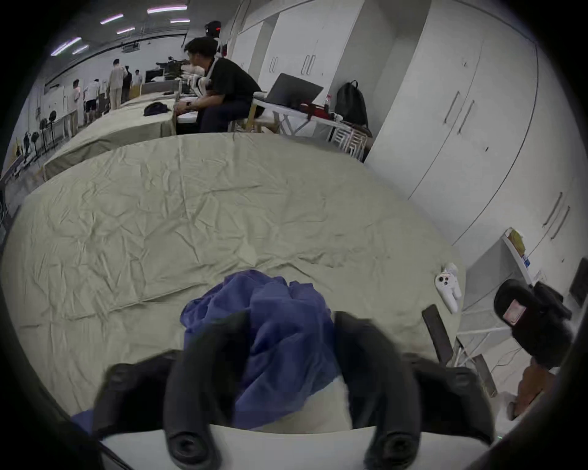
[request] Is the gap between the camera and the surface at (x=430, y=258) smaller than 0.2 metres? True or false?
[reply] false
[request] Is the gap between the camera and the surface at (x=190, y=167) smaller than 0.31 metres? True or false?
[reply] false
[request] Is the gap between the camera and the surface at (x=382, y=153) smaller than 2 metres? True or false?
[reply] true
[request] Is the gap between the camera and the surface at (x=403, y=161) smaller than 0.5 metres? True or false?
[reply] false
